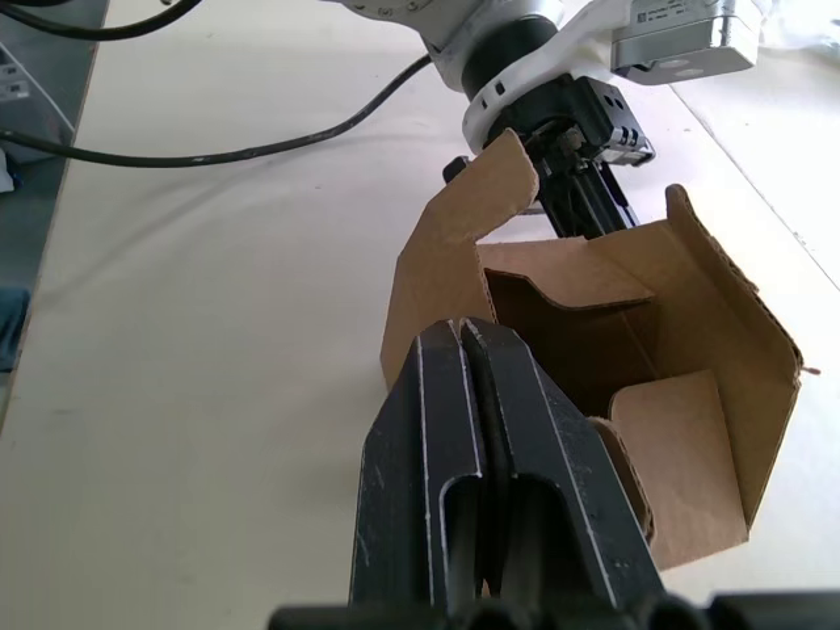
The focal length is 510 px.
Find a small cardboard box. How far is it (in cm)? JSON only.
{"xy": [654, 334], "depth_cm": 14.1}
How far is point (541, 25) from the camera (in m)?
0.192
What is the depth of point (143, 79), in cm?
27.5
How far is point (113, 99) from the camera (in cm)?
26.4
